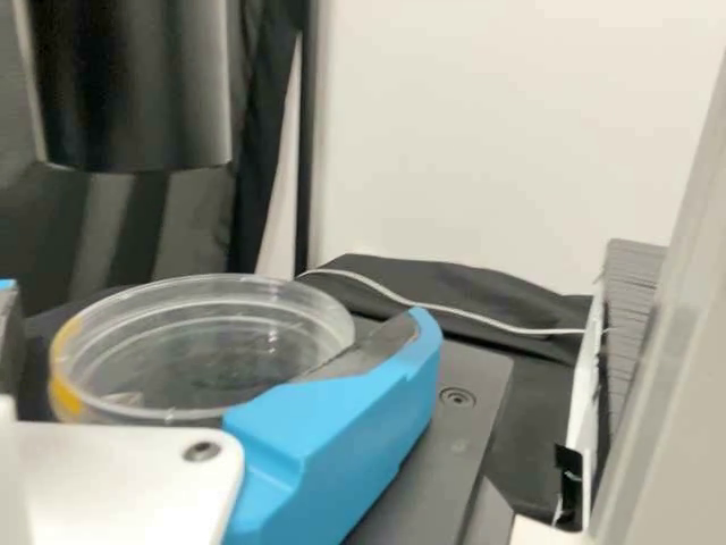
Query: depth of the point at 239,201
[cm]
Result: 104.7 cm
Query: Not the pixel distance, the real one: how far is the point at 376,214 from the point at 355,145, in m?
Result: 0.124 m
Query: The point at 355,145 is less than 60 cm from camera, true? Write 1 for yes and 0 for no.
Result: 0
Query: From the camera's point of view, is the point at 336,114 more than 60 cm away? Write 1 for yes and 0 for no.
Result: 1
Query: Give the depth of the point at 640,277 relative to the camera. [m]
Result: 0.293 m
